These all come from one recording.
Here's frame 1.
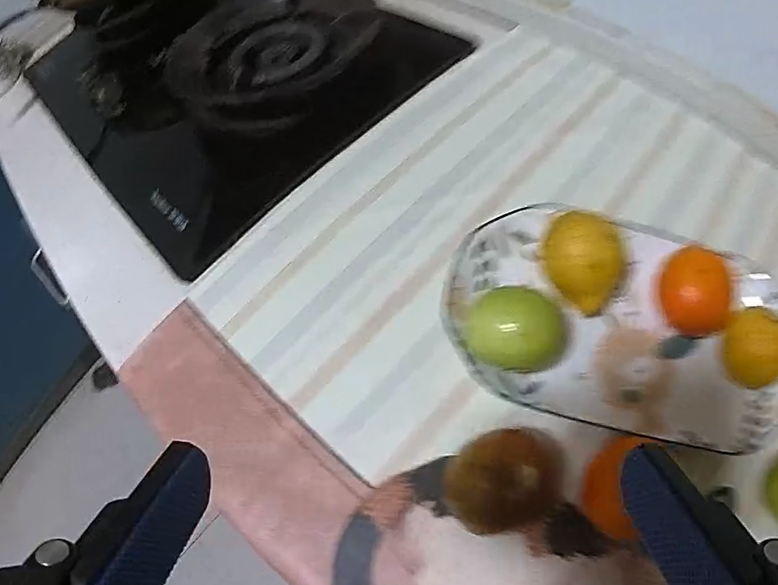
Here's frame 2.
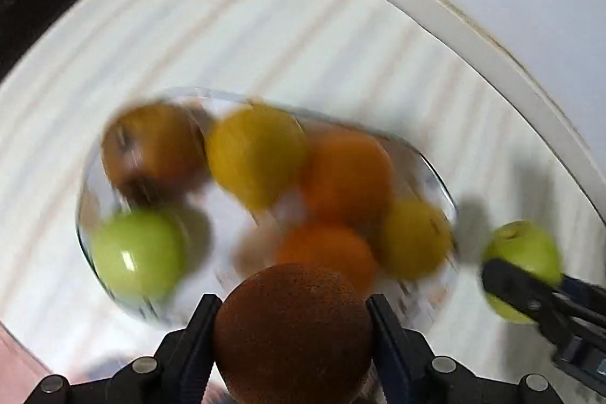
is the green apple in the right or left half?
left
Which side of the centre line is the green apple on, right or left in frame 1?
right
